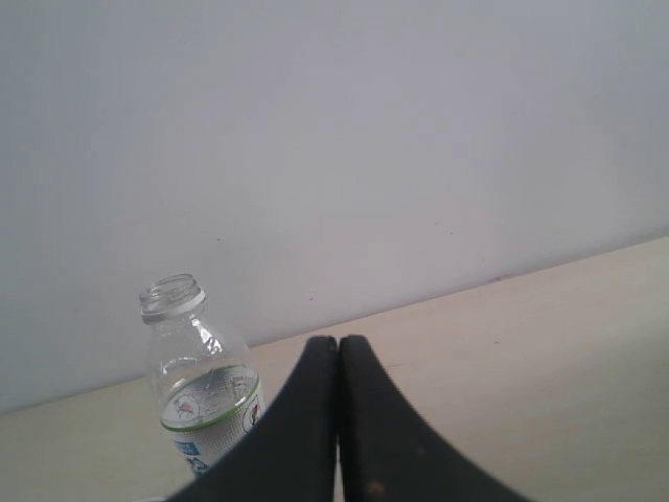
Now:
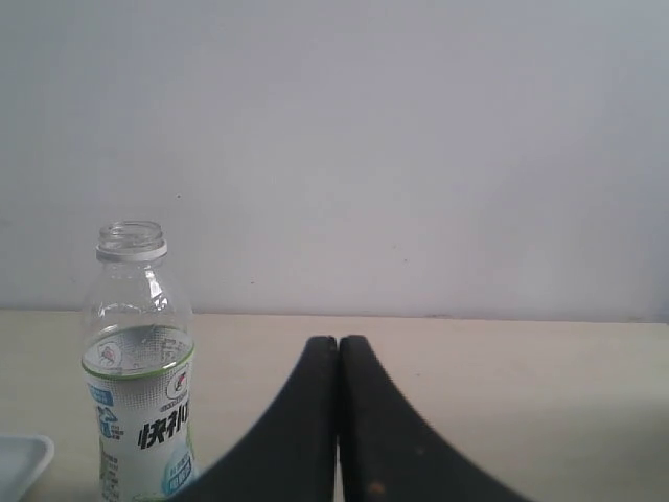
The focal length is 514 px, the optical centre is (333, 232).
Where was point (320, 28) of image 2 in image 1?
[295, 39]
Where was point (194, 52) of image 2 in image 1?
[188, 102]
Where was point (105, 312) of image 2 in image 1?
[166, 370]
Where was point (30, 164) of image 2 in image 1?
[79, 252]
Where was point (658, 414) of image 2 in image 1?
out of view
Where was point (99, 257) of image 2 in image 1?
[146, 321]
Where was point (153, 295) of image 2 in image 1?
[204, 341]
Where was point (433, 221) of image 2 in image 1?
[466, 185]
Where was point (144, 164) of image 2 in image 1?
[177, 220]
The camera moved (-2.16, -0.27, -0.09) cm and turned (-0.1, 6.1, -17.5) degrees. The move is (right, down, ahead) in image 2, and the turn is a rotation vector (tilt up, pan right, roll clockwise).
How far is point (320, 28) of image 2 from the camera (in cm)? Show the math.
In image 1: (295, 39)
Lens distortion: small
Without the rotation = (295, 39) rotated by (0.1, -6.1, 17.5) degrees = (301, 26)
Parallax in x = 301 - 320 = -19 px
Pixels from centre = 301 - 333 = -32 px
Depth = (focal length * move right - pixels from centre * move ahead) / parallax = (514 * (-2.16) - (-32) * (-0.09)) / (-19) = (-1110.24 - 2.88) / (-19) = -1113.12 / (-19) = 58.6 cm
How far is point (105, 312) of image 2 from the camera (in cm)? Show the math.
In image 1: (166, 370)
Lens distortion: small
Without the rotation = (166, 370) rotated by (0.1, -6.1, 17.5) degrees = (68, 308)
Parallax in x = 68 - 105 = -37 px
Pixels from centre = 68 - 333 = -265 px
Depth = (focal length * move right - pixels from centre * move ahead) / parallax = (514 * (-2.16) - (-265) * (-0.09)) / (-37) = (-1110.24 - 23.85) / (-37) = -1134.09 / (-37) = 30.7 cm
